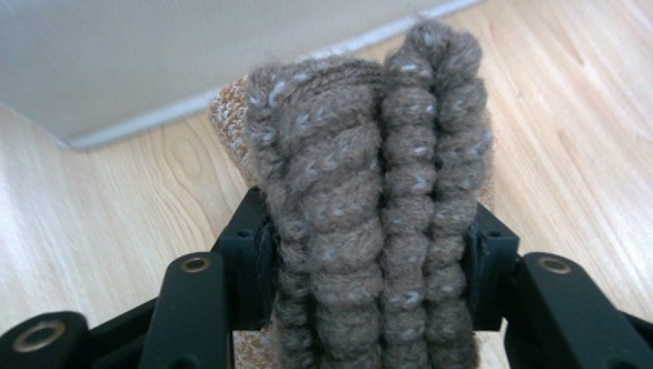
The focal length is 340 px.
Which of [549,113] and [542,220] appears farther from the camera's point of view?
[549,113]

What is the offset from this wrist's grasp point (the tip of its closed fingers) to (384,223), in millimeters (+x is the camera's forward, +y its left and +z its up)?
(-39, -4, -2)

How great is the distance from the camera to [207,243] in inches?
6.90

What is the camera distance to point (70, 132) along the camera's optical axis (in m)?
0.16

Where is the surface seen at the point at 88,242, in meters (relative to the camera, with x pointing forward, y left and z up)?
(0.167, 0.119, -0.029)

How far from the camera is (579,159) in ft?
0.73

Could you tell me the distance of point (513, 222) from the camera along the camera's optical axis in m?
0.20

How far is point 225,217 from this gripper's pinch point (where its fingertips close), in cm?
9.3

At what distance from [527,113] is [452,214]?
196mm

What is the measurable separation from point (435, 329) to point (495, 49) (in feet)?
0.74

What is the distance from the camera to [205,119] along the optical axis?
0.632 feet

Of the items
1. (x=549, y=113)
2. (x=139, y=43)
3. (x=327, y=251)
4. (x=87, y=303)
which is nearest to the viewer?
(x=327, y=251)

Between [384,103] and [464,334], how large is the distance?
55 millimetres

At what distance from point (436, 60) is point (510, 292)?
0.05 metres

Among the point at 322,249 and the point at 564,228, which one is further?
the point at 564,228

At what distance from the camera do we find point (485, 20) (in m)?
0.24

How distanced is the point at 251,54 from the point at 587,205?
22.8cm

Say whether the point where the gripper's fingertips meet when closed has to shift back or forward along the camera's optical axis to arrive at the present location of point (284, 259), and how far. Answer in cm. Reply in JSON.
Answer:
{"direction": "back", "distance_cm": 3.4}

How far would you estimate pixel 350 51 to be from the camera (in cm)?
21.4

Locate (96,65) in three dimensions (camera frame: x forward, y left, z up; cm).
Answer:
(13.4, 9.3, 4.8)

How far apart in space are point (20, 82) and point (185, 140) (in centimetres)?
7.3

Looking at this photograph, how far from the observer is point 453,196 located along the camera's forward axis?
0.07 m

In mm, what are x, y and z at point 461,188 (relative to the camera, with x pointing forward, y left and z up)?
(73, -30, -1)

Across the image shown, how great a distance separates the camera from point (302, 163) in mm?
70

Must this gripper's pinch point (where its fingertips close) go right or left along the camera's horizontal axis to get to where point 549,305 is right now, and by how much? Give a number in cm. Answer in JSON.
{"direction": "right", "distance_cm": 2.9}

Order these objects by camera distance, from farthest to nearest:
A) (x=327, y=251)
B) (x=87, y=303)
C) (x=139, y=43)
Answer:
(x=87, y=303) → (x=139, y=43) → (x=327, y=251)
